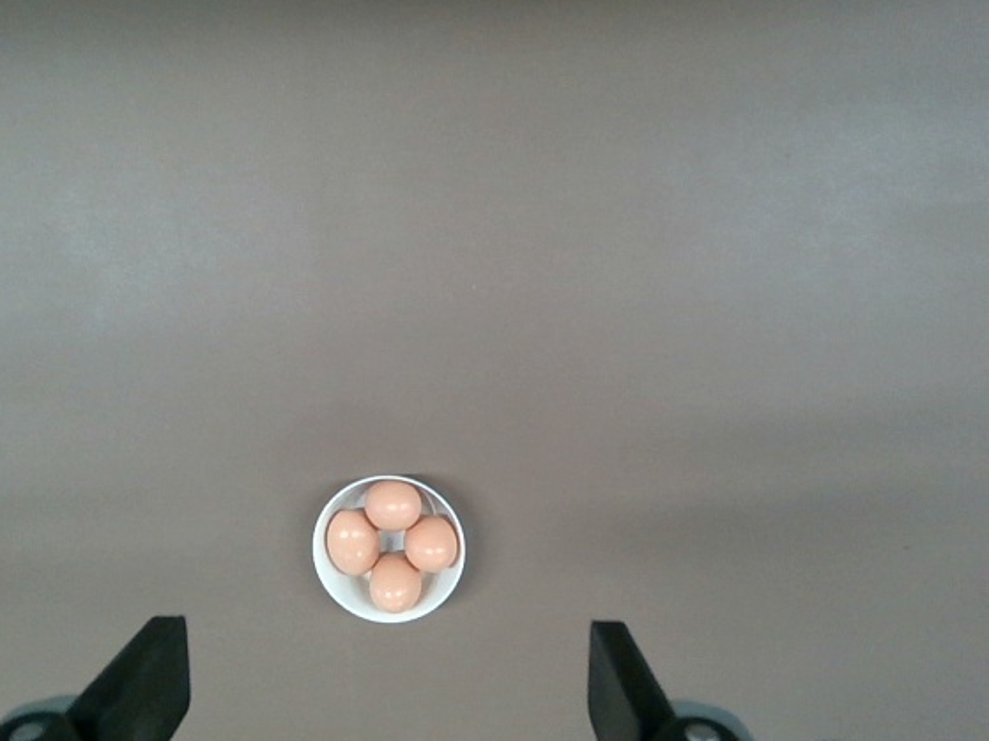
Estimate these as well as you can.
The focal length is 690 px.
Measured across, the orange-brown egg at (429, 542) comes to 39 mm.
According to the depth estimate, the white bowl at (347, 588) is 545 mm from the camera.
